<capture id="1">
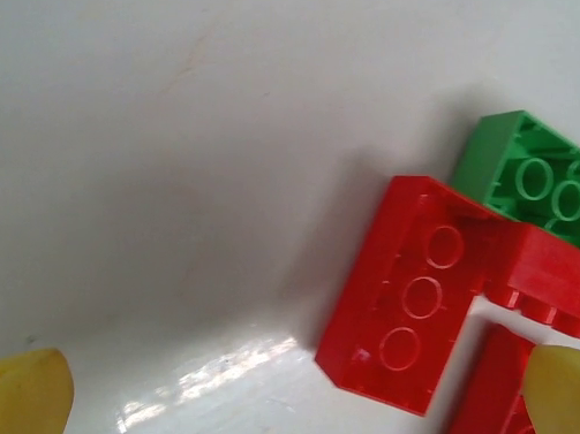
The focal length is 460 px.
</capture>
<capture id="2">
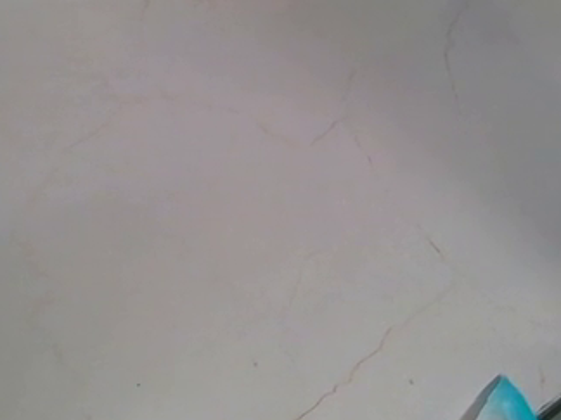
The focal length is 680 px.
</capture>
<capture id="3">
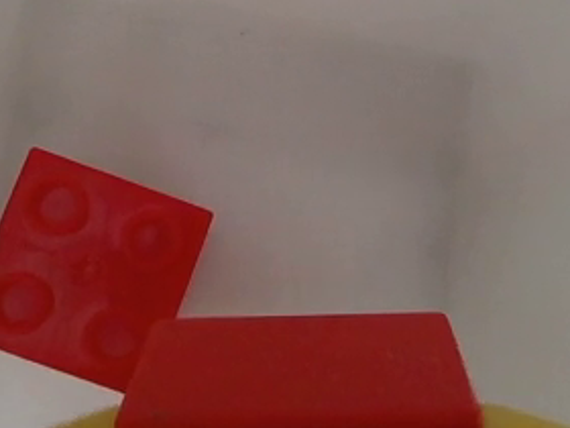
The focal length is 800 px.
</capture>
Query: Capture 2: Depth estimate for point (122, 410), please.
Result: ~32.1 centimeters.
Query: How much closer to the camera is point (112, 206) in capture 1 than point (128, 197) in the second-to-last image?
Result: 24.8 centimeters.
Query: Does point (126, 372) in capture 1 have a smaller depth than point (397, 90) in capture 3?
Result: Yes.
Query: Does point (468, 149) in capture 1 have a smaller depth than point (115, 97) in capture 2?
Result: Yes.
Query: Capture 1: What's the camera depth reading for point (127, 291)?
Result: ~12.7 centimeters.
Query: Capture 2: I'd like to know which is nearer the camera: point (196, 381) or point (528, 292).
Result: Point (196, 381).
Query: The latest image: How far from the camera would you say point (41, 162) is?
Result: ~12.8 centimeters.
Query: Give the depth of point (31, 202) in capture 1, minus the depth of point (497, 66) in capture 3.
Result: -4.2 centimeters.
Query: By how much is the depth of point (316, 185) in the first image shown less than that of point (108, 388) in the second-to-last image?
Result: 18.2 centimeters.
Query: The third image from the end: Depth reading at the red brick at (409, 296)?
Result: ~12.9 centimeters.
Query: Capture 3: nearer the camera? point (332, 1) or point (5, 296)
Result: Point (5, 296).
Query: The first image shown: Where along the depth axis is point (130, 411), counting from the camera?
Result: ~13.0 centimeters.
